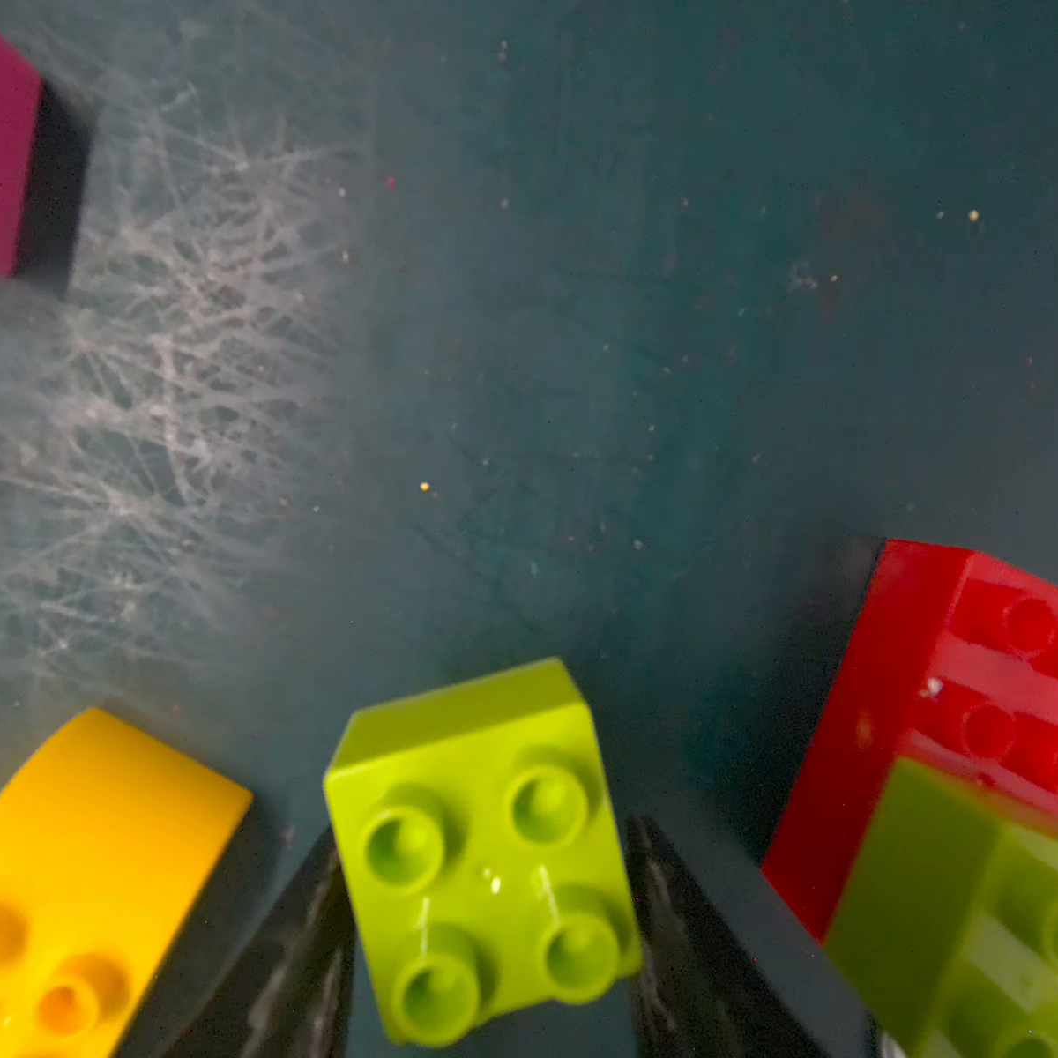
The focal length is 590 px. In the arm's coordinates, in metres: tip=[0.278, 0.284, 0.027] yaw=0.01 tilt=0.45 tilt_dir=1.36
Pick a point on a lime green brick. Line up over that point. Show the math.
Lime green brick: pixel (479, 881)
Going straight down, the gripper lands at: (478, 858)
Error right in the picture ≈ -0.002 m
Error up in the picture ≈ 0.009 m (as if seen from straight overhead; perspective puts the point's pixel below the landing spot)
Picture right, in the arm's axes = (cos(yaw), sin(yaw)) = (cos(0.01), sin(0.01)) = (1.000, 0.010)
Picture up, in the arm's axes = (-sin(yaw), cos(yaw)) = (-0.010, 1.000)
Move = error right × picture right + error up × picture up = -0.002 × (1.000, 0.010) + 0.009 × (-0.010, 1.000) = (-0.002, 0.009) m
New position = tip + move = (0.278, 0.284) + (-0.002, 0.009) = (0.276, 0.293) m
Length of the move = √((-0.002)² + 0.009²) = 0.009 m
Lined up before moving (within 0.02 m)? 0.009 < 0.02, so yes
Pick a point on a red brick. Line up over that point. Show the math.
Red brick: pixel (943, 676)
Going straight down, the gripper lands at: (478, 858)
Error right in the picture ≈ 0.073 m
Error up in the picture ≈ 0.027 m
Picture right, in the arm's axes = (cos(yaw), sin(yaw)) = (cos(0.01), sin(0.01)) = (1.000, 0.010)
Picture up, in the arm's axes = (-sin(yaw), cos(yaw)) = (-0.010, 1.000)
Move = error right × picture right + error up × picture up = 0.073 × (1.000, 0.010) + 0.027 × (-0.010, 1.000) = (0.073, 0.028) m
New position = tip + move = (0.278, 0.284) + (0.073, 0.028) = (0.351, 0.312) m
Length of the move = √(0.073² + 0.028²) = 0.078 m
Lined up before moving (within 0.02 m)? 0.078 ≥ 0.02, so no
